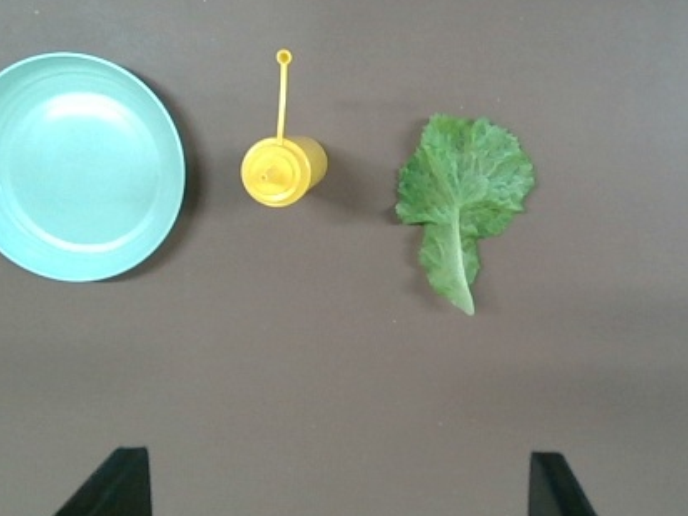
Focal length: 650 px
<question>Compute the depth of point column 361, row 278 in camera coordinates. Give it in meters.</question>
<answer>0.599</answer>
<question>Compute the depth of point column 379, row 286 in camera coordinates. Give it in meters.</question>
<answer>0.599</answer>
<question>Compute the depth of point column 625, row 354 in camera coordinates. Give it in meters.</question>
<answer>0.596</answer>
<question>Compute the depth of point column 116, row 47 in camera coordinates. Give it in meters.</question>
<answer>0.575</answer>
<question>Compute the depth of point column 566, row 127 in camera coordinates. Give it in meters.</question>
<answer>0.563</answer>
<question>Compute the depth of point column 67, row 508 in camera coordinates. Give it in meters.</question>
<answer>0.128</answer>
